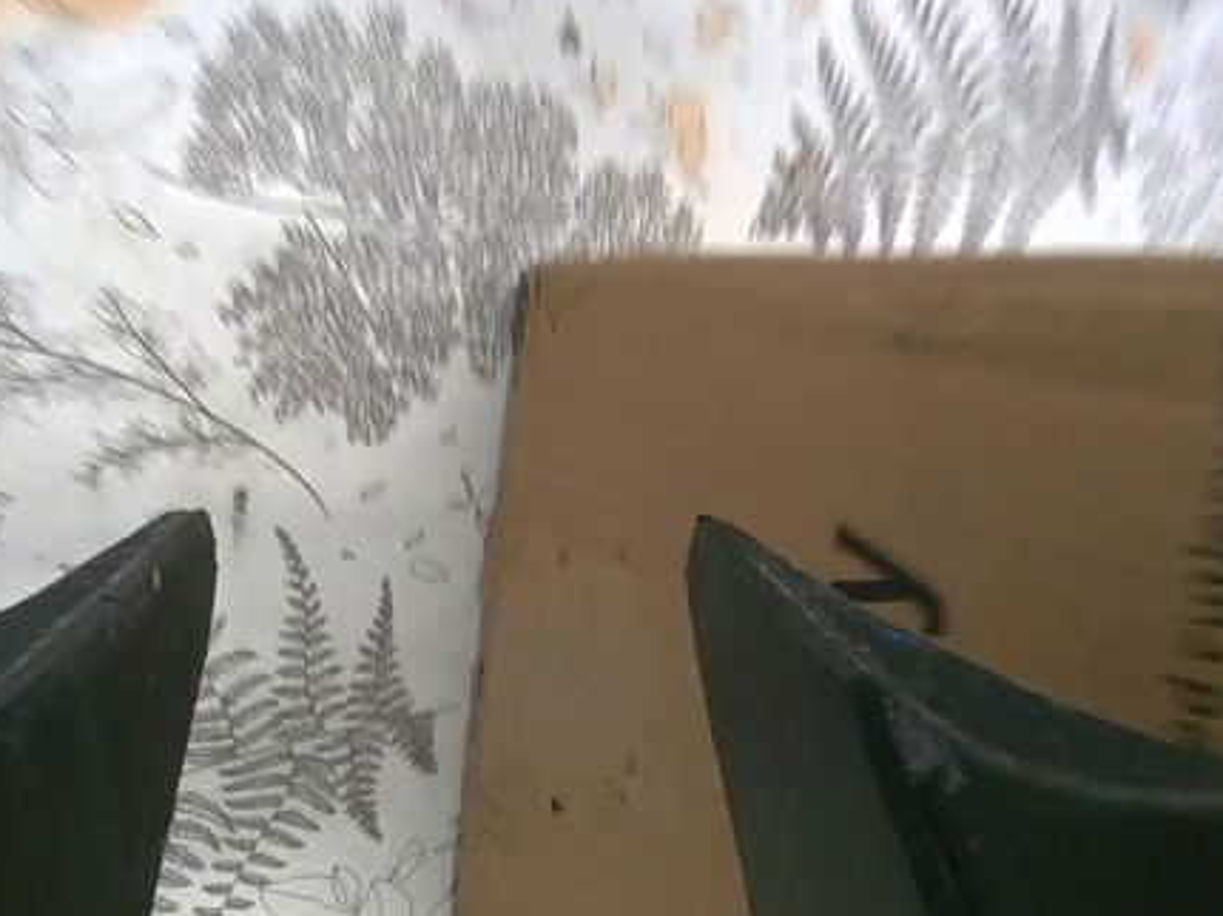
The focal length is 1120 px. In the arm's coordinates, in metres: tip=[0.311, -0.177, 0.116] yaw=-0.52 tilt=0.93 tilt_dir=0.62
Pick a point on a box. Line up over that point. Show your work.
Box: at (1124, 456)
Going straight down, the gripper lands at: (235, 474)
Error right in the picture: about 0.064 m
Error up in the picture: about 0.013 m
Picture right, in the arm's axes = (cos(yaw), sin(yaw)) = (cos(-0.52), sin(-0.52)) = (0.868, -0.497)
Picture up, in the arm's axes = (-sin(yaw), cos(yaw)) = (0.497, 0.868)
Move = error right * picture right + error up * picture up = 0.064 * (0.868, -0.497) + 0.013 * (0.497, 0.868) = (0.062, -0.021) m
New position = tip + move = (0.311, -0.177) + (0.062, -0.021) = (0.373, -0.198) m
Distance to move = sqrt(0.062^2 + (-0.021)^2) = 0.065 m
Lined up before moving (within 0.02 m)? 0.065 >= 0.02, so no
